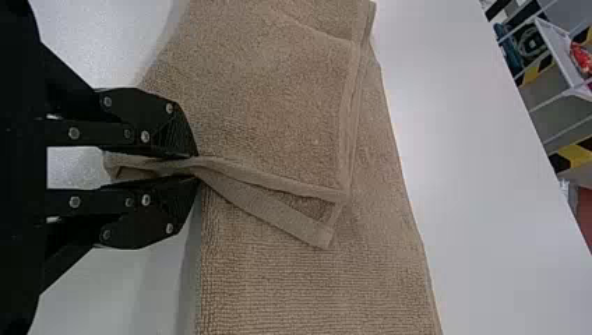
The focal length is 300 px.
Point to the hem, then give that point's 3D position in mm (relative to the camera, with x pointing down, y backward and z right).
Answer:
(272, 180), at (10, -204, -18)

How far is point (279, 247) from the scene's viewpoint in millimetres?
197

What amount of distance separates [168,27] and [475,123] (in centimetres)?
34.4

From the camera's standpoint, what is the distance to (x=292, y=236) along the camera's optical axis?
7.99 inches

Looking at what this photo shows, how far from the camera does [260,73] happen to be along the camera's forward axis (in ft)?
0.791

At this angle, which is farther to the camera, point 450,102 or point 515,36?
point 515,36

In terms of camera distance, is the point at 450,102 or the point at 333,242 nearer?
the point at 333,242

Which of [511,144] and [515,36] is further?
[515,36]

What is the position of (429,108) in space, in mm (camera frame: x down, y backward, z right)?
(-65, -340, 145)

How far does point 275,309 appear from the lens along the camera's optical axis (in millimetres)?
179

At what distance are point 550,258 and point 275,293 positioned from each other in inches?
11.48

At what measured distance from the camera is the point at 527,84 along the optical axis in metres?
2.035

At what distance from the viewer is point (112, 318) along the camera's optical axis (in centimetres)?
15.4

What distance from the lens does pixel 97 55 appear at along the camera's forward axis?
0.711 ft

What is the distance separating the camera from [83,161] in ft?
0.603

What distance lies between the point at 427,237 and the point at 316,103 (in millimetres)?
146

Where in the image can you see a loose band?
(279, 215)

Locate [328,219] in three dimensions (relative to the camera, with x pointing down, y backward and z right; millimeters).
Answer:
(38, -213, 20)

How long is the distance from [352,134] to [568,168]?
7.087 feet
